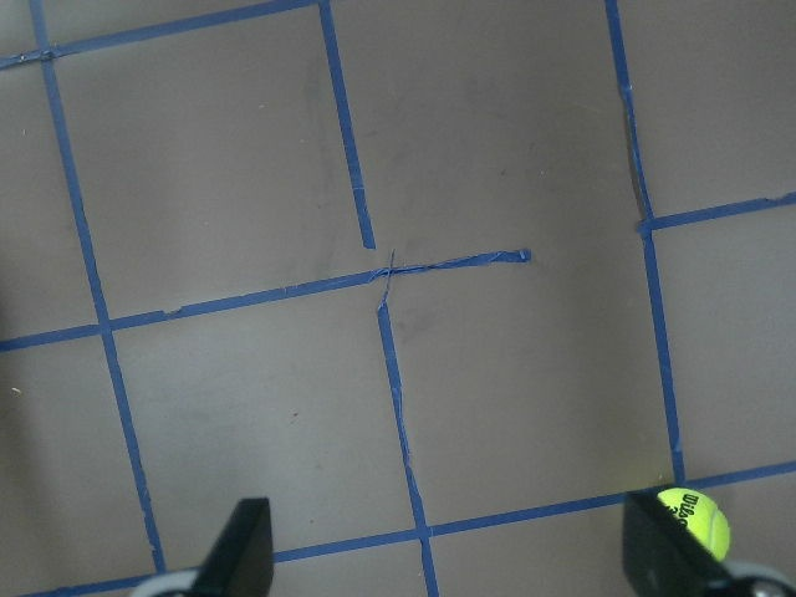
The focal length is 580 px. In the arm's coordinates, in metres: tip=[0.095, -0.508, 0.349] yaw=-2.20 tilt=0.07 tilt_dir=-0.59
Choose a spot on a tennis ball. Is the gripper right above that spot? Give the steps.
Tennis ball: pixel (694, 510)
Where the gripper would land: (419, 353)
Offset right in the picture ≈ 0.223 m
Offset up in the picture ≈ -0.132 m
Picture right, in the arm's axes = (cos(yaw), sin(yaw)) = (cos(-2.20), sin(-2.20)) = (-0.589, -0.808)
Picture up, in the arm's axes = (-sin(yaw), cos(yaw)) = (0.808, -0.589)
Move = offset right · picture right + offset up · picture up = 0.223 · (-0.589, -0.808) + (-0.132) · (0.808, -0.589) = (-0.238, -0.102) m
Goal = tip + move = (0.095, -0.508) + (-0.238, -0.102) = (-0.143, -0.610) m
Length of the move = √((-0.238)² + (-0.102)²) = 0.259 m
Lined up (within 0.02 m)? 0.259 ≥ 0.02, so no
